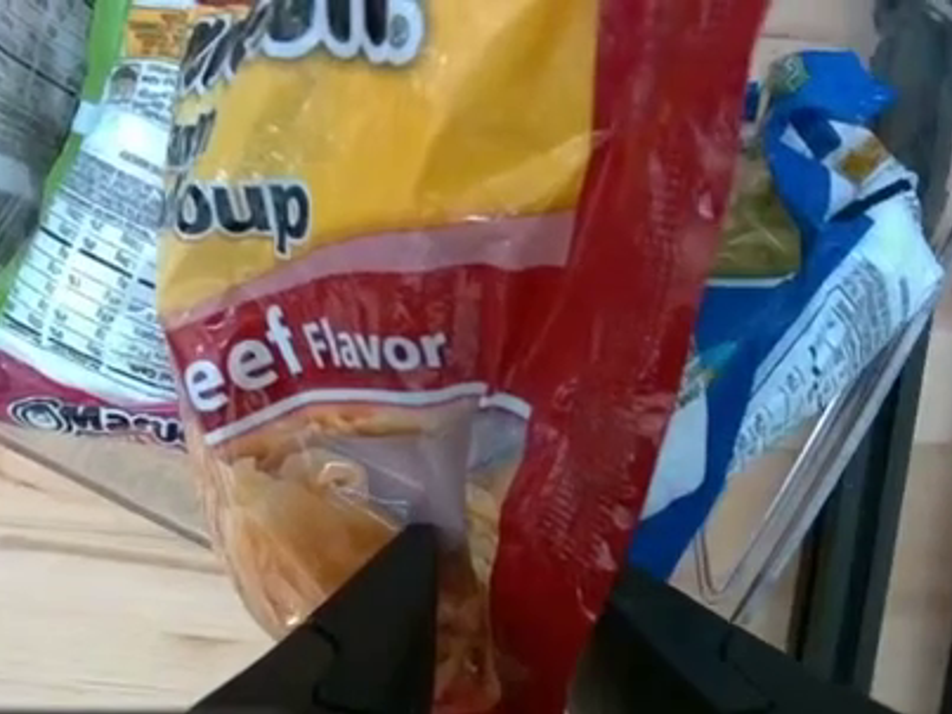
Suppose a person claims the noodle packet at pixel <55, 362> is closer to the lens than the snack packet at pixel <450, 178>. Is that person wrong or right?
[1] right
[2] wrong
2
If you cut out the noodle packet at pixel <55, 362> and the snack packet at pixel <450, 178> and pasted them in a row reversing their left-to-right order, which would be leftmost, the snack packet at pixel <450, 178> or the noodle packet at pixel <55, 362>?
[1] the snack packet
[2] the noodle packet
1
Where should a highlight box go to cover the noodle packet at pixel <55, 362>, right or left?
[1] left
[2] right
1
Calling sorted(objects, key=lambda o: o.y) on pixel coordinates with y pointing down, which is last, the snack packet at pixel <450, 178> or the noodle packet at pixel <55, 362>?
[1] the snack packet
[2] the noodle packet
2
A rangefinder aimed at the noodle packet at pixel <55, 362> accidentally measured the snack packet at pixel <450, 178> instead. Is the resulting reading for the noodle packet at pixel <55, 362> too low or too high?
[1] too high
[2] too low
2
